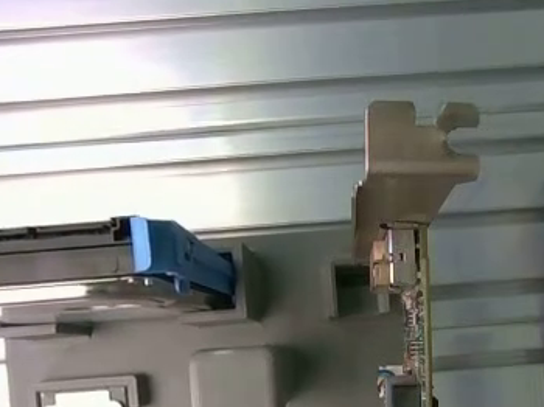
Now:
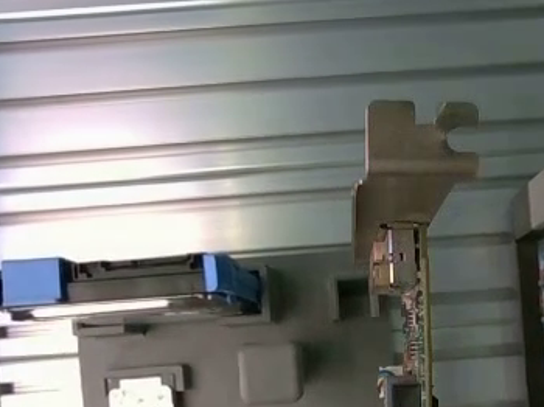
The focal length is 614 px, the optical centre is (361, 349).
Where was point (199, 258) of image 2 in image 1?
[127, 224]
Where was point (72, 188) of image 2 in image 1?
[0, 151]
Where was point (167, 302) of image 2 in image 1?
[85, 288]
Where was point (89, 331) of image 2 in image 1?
[13, 332]
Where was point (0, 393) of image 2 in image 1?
out of view
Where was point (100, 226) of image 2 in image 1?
[35, 198]
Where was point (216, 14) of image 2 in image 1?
out of view
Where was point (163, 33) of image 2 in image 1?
out of view
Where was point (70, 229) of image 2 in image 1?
[0, 201]
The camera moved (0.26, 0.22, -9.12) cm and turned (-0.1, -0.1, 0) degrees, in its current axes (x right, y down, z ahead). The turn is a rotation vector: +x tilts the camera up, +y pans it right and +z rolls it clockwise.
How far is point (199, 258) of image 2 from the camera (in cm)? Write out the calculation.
In image 1: (127, 224)
Lens distortion: small
Corrected for the turn = (127, 224) rotated by (0.1, 0.1, 0) degrees = (128, 223)
Parallax in x = 128 − 199 = -71 px
Pixels from centre = 128 − 361 = -233 px
Depth = (focal length × move right − pixels from centre × move ahead) / parallax = (614 × 0.26 − (-233) × (-9.12)) / (-71) = (159.64 − 2124.96) / (-71) = -1965.32 / (-71) = 27.7 cm
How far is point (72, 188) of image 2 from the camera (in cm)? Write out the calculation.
In image 1: (0, 151)
Lens distortion: too large to triangulate
Depth ≈ 43.1 cm
